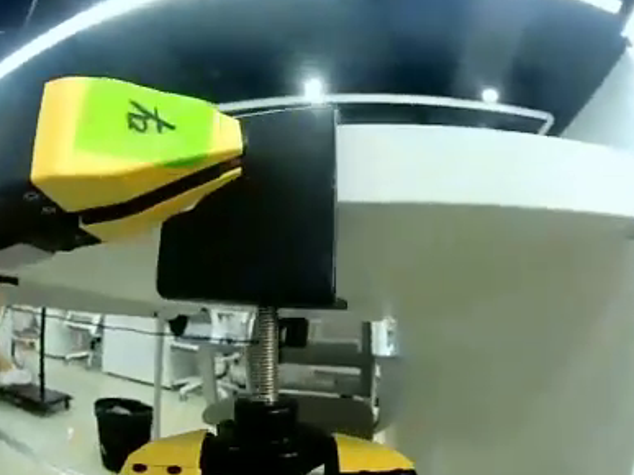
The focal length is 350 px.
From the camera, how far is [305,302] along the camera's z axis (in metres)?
0.081

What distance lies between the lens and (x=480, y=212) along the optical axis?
0.088m

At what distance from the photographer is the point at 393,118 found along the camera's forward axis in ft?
11.650

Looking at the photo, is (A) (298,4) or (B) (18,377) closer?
(B) (18,377)

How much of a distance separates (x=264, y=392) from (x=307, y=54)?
3171 mm

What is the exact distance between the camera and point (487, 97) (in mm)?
3094

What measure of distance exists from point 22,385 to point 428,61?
398.9 centimetres

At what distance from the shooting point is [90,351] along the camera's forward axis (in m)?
2.491

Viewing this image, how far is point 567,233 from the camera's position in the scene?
9.1cm

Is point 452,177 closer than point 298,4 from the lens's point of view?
Yes

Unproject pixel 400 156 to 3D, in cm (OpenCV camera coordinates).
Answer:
(2.3, -2.2, 8.9)

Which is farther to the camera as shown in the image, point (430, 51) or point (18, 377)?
point (430, 51)

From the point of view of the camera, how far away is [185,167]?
72 millimetres

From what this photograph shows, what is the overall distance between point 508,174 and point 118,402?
1491mm

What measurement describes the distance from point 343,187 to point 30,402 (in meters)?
2.041

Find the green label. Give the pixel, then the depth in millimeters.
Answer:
(141, 125), 63 millimeters

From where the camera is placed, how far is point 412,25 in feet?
7.985

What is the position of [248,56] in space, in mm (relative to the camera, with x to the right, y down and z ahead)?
(-563, -1634, 2754)
